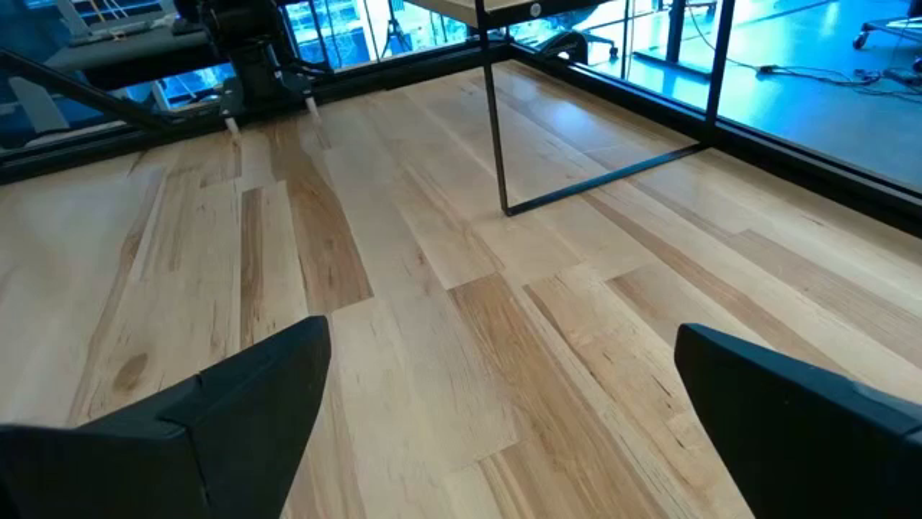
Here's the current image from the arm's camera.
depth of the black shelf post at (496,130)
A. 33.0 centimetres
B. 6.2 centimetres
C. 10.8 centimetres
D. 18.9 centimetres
A. 33.0 centimetres
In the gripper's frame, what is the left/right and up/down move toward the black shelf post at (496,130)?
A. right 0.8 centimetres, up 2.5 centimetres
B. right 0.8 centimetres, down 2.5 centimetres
A. right 0.8 centimetres, up 2.5 centimetres
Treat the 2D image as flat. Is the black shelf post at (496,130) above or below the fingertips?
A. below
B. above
B. above
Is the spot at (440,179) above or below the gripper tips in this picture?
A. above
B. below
A. above
